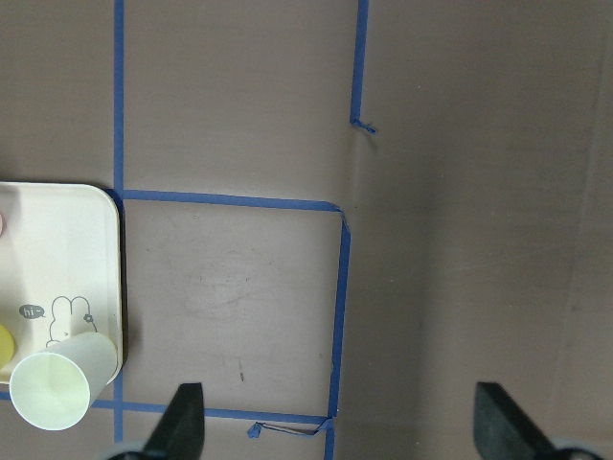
How far apart are the fingertips and the white cup at x=56, y=382, in inches? Roughly is fine.
Around 17 inches.
Compute the distance along the gripper's forward axis from the finger tips to the printed rabbit drawing at x=64, y=309. (in inches) Roughly is fine.
Around 13 inches.
From the wrist camera, does the printed rabbit drawing at x=64, y=309 show up left or right of the gripper?
Left.
